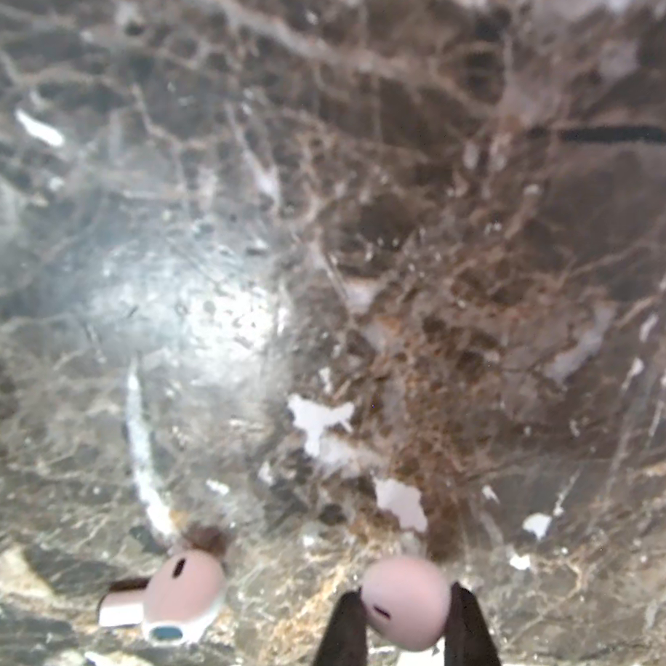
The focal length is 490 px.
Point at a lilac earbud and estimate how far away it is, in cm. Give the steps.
Pixel: (403, 587)
Endpoints: (358, 588), (448, 614)
Size in pixels = sqrt((448 - 358)**2 + (614 - 588)**2) = 94 px
Real size ~ 1.6 cm
Distance = focal length * real size / size in pixels = 490 * 1.6 / 94 = 8.3 cm
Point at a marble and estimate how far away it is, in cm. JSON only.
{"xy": [613, 263], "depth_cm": 7.7}
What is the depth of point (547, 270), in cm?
7.7
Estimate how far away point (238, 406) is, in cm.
8.9
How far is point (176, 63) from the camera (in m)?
0.07
